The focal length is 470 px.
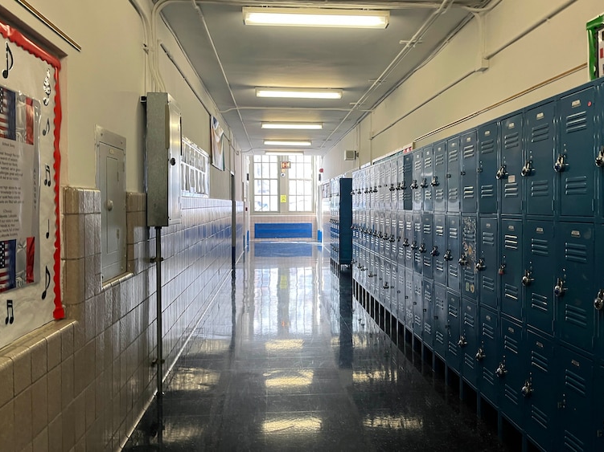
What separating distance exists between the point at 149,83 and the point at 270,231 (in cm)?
1673

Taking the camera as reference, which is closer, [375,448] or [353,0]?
[375,448]

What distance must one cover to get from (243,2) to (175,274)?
2583 mm

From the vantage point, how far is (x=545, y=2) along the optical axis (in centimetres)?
323

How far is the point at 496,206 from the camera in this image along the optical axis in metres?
3.11

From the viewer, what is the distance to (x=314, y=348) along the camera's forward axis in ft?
16.1

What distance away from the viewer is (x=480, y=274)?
10.9ft

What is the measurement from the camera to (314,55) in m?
5.73

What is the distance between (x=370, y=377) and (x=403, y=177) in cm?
223

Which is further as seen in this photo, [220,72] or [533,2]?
[220,72]

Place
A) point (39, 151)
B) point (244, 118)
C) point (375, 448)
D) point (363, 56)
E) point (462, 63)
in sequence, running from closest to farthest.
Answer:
point (39, 151), point (375, 448), point (462, 63), point (363, 56), point (244, 118)

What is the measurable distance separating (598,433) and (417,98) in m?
4.82

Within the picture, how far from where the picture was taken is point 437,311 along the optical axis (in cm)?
420

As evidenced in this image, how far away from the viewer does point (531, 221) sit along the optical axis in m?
2.68

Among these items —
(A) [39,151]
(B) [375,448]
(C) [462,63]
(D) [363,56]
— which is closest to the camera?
(A) [39,151]

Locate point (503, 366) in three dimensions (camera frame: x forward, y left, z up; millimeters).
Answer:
(2978, -1286, -896)

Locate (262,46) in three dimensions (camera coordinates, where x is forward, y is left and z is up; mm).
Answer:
(5430, 455, 2072)

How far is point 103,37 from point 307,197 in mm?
18103

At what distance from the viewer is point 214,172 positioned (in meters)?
8.26

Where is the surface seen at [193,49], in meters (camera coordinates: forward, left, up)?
(5.48, 1.26, 2.06)

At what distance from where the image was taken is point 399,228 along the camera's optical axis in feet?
17.6

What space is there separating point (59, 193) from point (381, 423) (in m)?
2.47

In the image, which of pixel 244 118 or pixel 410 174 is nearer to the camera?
pixel 410 174
